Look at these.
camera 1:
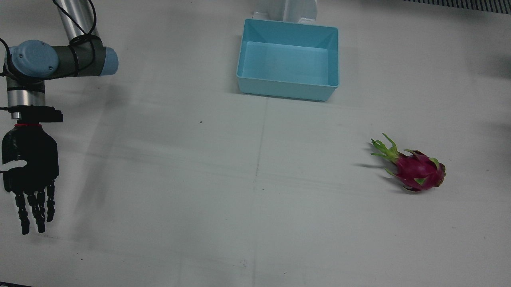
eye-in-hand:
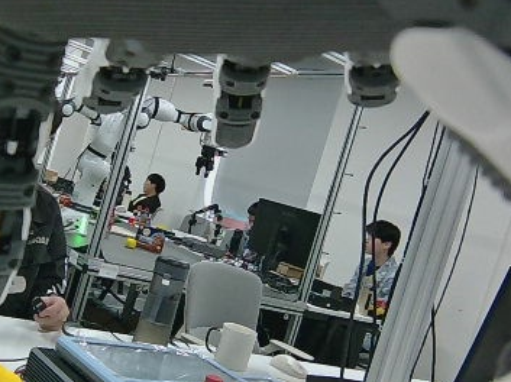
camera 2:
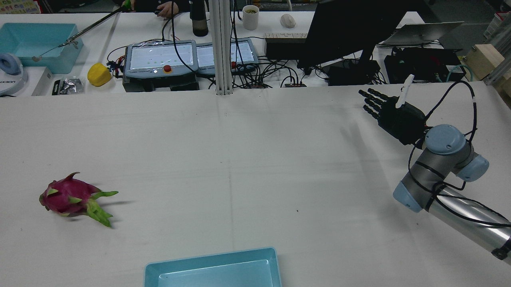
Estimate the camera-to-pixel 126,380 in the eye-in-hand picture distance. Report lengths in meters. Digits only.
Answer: 0.906
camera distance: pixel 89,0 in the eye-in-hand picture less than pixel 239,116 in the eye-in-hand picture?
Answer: Yes
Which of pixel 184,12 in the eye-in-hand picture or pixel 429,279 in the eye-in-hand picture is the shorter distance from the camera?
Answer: pixel 184,12 in the eye-in-hand picture
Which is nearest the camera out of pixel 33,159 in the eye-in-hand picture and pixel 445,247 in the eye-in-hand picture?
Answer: pixel 33,159 in the eye-in-hand picture
